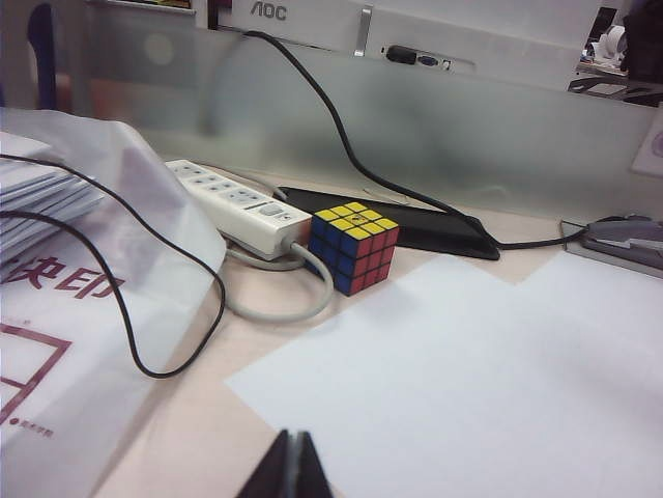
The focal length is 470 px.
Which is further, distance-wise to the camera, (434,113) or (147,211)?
(434,113)

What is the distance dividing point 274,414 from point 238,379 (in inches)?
1.43

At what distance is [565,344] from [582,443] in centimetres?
10.7

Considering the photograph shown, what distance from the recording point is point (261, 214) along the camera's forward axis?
423 mm

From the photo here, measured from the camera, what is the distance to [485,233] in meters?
0.54

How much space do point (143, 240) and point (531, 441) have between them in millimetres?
307

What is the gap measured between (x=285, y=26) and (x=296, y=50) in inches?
9.00

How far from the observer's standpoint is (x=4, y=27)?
1.341 feet

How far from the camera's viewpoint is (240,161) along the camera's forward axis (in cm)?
62.3

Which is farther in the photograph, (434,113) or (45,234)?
(434,113)

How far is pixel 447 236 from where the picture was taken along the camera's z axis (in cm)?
52.9

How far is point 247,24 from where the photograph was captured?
75.5 cm

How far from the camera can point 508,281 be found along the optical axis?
0.48 metres

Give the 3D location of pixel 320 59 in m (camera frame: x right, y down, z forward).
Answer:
(-0.023, -0.224, 0.554)

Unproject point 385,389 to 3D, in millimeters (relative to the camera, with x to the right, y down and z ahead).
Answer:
(31, 95, 321)

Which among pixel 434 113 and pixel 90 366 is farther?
pixel 434 113

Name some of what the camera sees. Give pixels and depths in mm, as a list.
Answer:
- white sheet (466, 385): 337 mm
- white power strip (233, 202): 439 mm
- plastic bag (94, 312): 297 mm

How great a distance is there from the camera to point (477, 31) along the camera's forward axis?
2.178 ft
